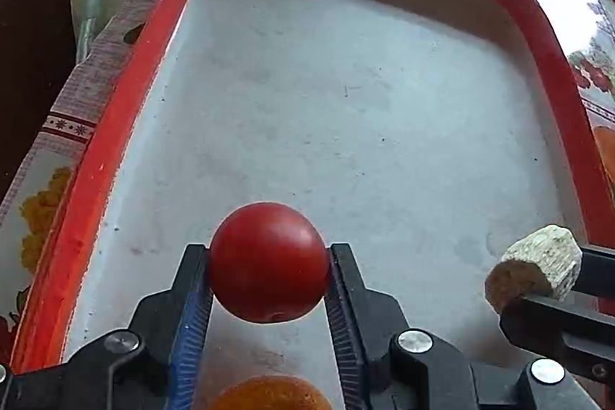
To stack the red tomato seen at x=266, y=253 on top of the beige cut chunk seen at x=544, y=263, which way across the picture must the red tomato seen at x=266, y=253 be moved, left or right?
right
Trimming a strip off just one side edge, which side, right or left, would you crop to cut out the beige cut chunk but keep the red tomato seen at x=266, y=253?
right
